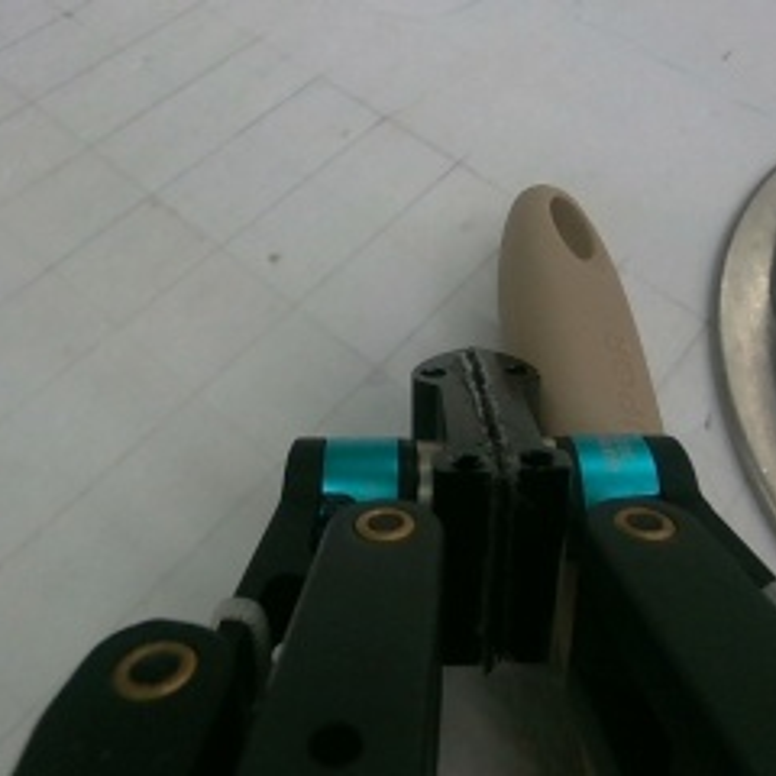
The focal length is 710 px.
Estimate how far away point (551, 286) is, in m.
0.097
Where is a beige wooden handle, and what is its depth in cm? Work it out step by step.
Pixel: (560, 295)
Edge pixels: (504, 340), (624, 300)
Size in the image = sqrt((624 - 504)**2 + (340 - 300)**2) = 126 px
Actual size ~ 1.8 cm
Distance from the camera = focal length * actual size / size in the image = 710 * 1.8 / 126 = 10.1 cm
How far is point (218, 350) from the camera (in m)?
0.121
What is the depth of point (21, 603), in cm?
10.0
